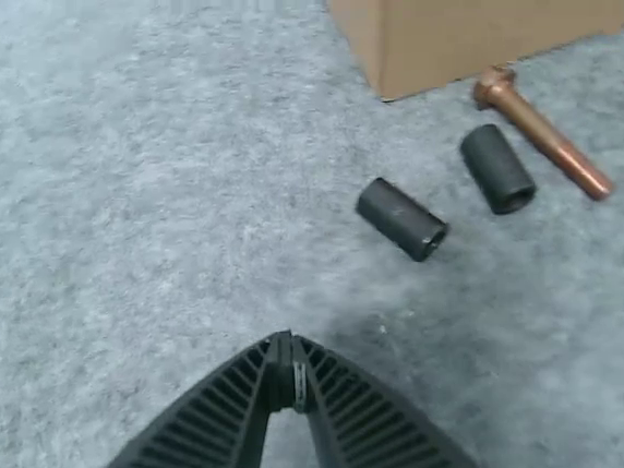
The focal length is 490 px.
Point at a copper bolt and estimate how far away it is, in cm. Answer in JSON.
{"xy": [494, 92], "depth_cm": 21.4}
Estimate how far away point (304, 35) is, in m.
0.260
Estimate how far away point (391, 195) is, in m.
0.189
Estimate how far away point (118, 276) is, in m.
0.203
